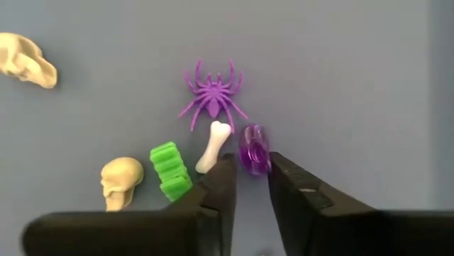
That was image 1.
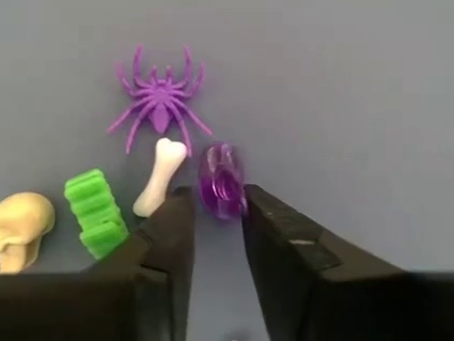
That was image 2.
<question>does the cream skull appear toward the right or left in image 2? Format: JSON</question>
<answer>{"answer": "left"}</answer>
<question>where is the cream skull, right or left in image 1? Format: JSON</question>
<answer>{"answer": "left"}</answer>
